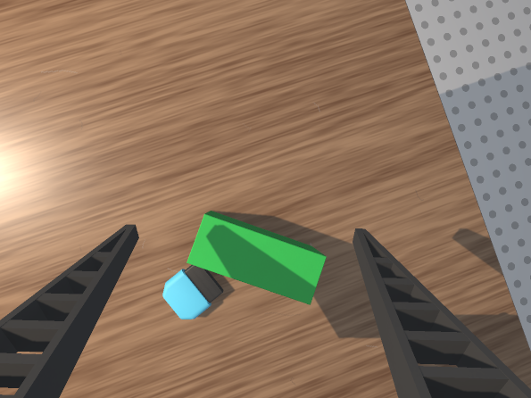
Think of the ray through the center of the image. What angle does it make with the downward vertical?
5°.

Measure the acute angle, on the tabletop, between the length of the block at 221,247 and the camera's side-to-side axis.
20°.

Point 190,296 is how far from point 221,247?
5.1 centimetres.

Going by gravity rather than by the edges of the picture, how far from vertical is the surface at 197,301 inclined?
90°.

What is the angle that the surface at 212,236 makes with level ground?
0°.

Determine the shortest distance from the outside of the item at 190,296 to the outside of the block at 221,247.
0.4 centimetres.

